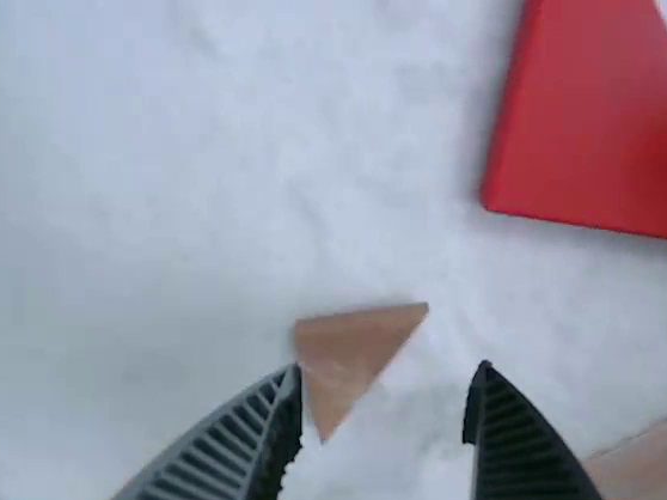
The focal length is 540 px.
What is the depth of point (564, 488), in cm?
8.9
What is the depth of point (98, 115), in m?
0.12
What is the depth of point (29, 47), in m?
0.12
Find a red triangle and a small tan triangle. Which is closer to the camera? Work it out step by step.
Red triangle: pixel (603, 120), depth ≈ 11.8 cm
Small tan triangle: pixel (352, 352), depth ≈ 14.5 cm
Depths: 11.8 < 14.5
Closer to the camera: red triangle
